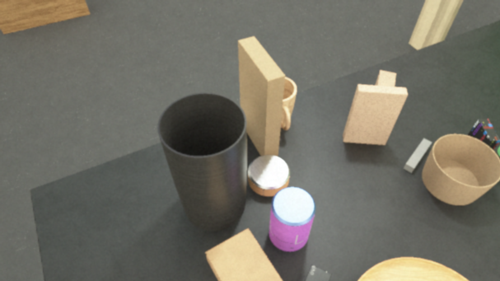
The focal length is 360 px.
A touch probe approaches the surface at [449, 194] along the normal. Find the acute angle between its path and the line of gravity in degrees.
84
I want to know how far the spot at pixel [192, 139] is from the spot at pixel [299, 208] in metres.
0.226
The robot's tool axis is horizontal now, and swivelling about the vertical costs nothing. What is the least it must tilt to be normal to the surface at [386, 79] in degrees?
90
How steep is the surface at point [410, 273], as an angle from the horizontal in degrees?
32
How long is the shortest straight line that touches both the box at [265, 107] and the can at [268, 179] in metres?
0.006
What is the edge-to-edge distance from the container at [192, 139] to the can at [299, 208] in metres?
0.056
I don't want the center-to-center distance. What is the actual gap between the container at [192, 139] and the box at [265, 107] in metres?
0.078
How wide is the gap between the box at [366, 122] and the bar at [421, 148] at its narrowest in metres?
0.061
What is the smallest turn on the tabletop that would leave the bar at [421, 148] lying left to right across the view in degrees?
49
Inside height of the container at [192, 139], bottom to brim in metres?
0.231
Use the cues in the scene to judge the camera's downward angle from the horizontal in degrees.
50
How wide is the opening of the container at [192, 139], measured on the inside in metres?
0.126
